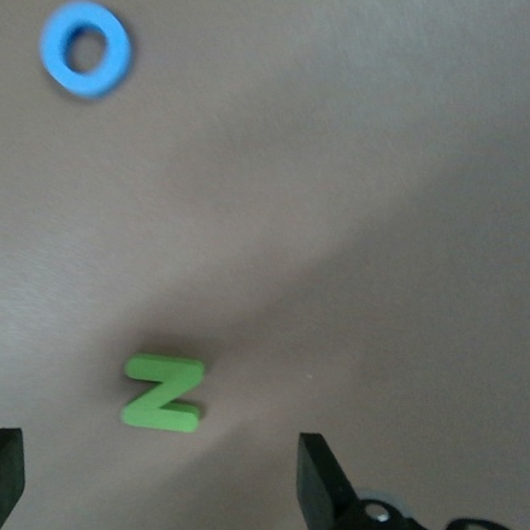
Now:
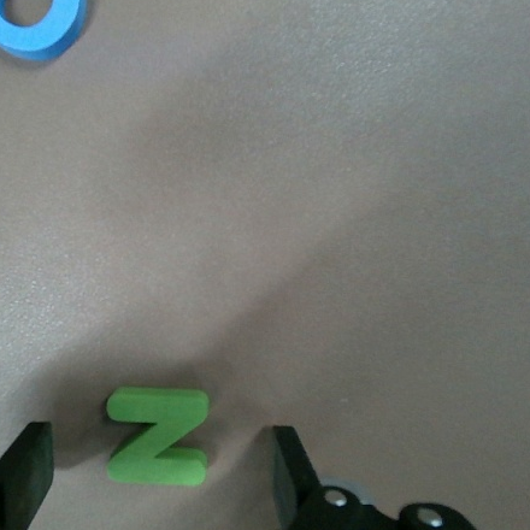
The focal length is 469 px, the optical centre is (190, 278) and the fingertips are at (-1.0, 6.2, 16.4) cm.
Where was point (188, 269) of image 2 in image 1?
[199, 266]
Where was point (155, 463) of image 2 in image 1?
[159, 412]
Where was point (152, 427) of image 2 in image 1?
[159, 385]
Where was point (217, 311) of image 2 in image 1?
[221, 299]
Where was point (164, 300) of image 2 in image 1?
[175, 289]
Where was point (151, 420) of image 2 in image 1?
[158, 380]
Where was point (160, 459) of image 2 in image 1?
[163, 410]
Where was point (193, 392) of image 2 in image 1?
[192, 361]
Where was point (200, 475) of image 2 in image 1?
[193, 424]
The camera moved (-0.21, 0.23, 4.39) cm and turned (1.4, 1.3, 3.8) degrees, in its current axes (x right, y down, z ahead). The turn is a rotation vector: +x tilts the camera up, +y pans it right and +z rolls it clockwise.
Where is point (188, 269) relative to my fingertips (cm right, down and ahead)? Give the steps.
Same point in image 1: (199, 266)
Lens distortion: small
Without the rotation = (199, 266) rotated by (-1.4, -1.3, -3.8) degrees = (188, 277)
Shift in y = 277 − 269 = 8 px, too small to triangulate
Depth by eye ≈ 14.8 cm
Right of the camera = (x − centre x) × depth / focal length = (188 − 190) × 14.8 / 469 = -0.1 cm
Down from the camera = (y − centre y) × depth / focal length = (269 − 278) × 14.8 / 469 = -0.3 cm
Offset = (right, down, depth) − fingertips = (-0.1, -0.3, 14.8) − (-1.0, 6.2, 16.4) = (0.9, -6.5, -1.6) cm
If I closed now, would that point be between the fingertips? no
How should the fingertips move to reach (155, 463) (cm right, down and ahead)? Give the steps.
Same point in image 1: (159, 412)
Lens distortion: small
Without the rotation = (159, 412) rotated by (-1.4, -1.3, -3.8) degrees = (157, 427)
Shift in y = 427 − 463 = -36 px
Pixels from centre = 427 − 278 = 149 px
Depth = (focal length × move down − pixels from centre × move ahead) / shift = (469 × 0.23 − 149 × 4.39) / (-36) = (107.87 − 654.11) / (-36) = -546.24 / (-36) = 15.2 cm
Right of the camera = (x − centre x) × depth / focal length = (155 − 190) × 15.2 / 469 = -1.1 cm
Down from the camera = (y − centre y) × depth / focal length = (463 − 278) × 15.2 / 469 = 6.0 cm
Offset = (right, down, depth) − fingertips = (-1.1, 6.0, 15.2) − (-1.0, 6.2, 16.4) = (-0.1, -0.2, -1.2) cm
If I closed now, would that point be between the fingertips? yes
